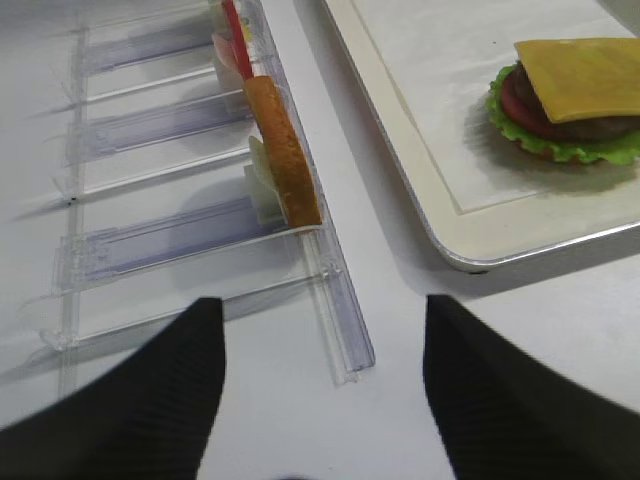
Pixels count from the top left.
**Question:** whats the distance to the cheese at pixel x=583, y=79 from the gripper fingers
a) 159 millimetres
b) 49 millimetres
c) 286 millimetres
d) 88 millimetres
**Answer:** c

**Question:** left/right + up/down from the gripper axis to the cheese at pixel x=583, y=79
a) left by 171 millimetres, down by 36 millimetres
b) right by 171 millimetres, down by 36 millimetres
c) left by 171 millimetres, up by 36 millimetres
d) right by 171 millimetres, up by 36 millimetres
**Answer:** d

